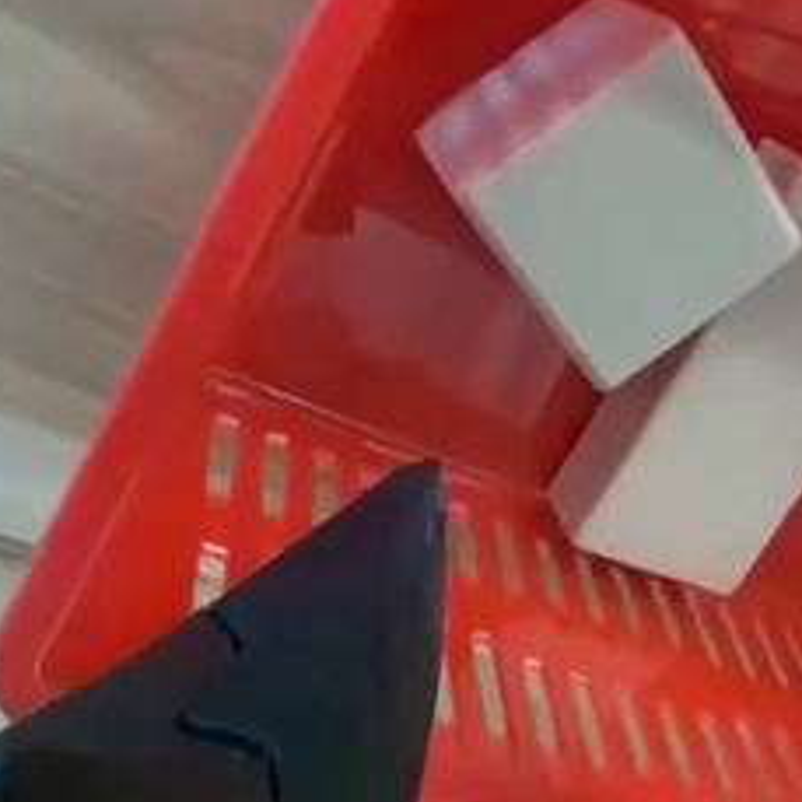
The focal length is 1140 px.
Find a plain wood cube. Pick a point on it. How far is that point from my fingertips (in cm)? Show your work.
Where the fingertips would meet: pixel (672, 509), depth ≈ 10.9 cm
Plain wood cube: pixel (593, 159), depth ≈ 11.9 cm
Forward = object depth - fingertip depth = 11.9 - 10.9 = 1.0 cm
Right of the fingertips ≈ -0.7 cm
Down from the fingertips ≈ -3.5 cm
Distance = √(forward² + right² + down²) = √(1.0² + (-0.7)² + (-3.5)²) = 3.7 cm
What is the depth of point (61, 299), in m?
0.142
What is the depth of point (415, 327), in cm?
15.4
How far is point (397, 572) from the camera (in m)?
0.085
